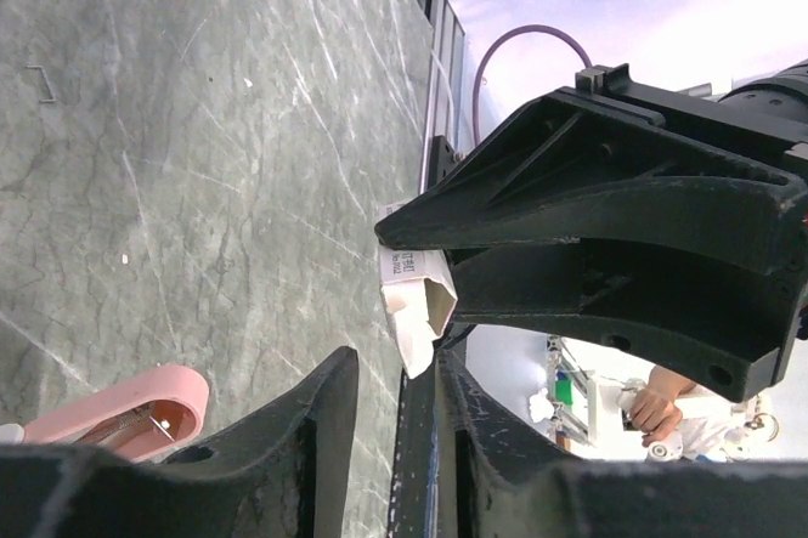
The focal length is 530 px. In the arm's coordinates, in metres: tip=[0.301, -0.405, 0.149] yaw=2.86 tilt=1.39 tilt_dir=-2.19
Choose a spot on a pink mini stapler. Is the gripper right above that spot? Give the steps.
Pink mini stapler: at (140, 418)
Spot straight below the gripper: (107, 381)
Offset right in the image ≈ -0.021 m (measured in the arm's xy plane; from this camera angle, the point appears right of the landing spot)
Offset up in the image ≈ -0.017 m
Image right, in the arm's axes = (cos(yaw), sin(yaw)) = (cos(2.86), sin(2.86)) = (-0.961, 0.278)
Image up, in the arm's axes = (-sin(yaw), cos(yaw)) = (-0.278, -0.961)
Move = offset right * image right + offset up * image up = -0.021 * (-0.961, 0.278) + (-0.017) * (-0.278, -0.961) = (0.025, 0.010) m
Goal = tip + move = (0.301, -0.405) + (0.025, 0.010) = (0.326, -0.395) m
Distance to move = sqrt(0.025^2 + 0.010^2) = 0.027 m
Lined up (within 0.02 m)? 0.027 >= 0.02, so no
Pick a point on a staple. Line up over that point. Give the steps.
Staple: at (51, 96)
Spot straight below the gripper: (107, 381)
Offset right in the image ≈ -0.046 m
Offset up in the image ≈ 0.103 m
Image right, in the arm's axes = (cos(yaw), sin(yaw)) = (cos(2.86), sin(2.86)) = (-0.961, 0.278)
Image up, in the arm's axes = (-sin(yaw), cos(yaw)) = (-0.278, -0.961)
Move = offset right * image right + offset up * image up = -0.046 * (-0.961, 0.278) + 0.103 * (-0.278, -0.961) = (0.016, -0.112) m
Goal = tip + move = (0.301, -0.405) + (0.016, -0.112) = (0.317, -0.517) m
Distance to move = sqrt(0.016^2 + (-0.112)^2) = 0.113 m
Lined up to begin with (within 0.02 m)? 0.113 >= 0.02, so no
